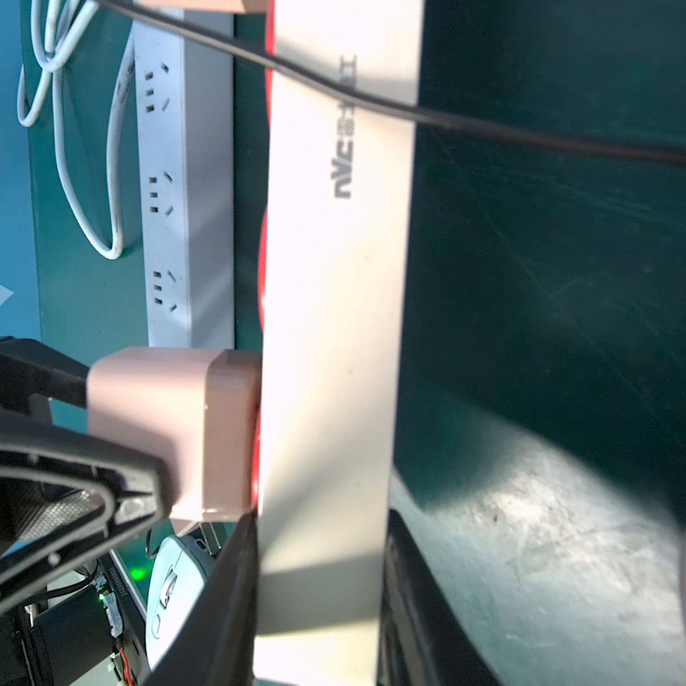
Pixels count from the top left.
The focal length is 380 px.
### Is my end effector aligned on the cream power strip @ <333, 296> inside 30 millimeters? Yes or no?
No.

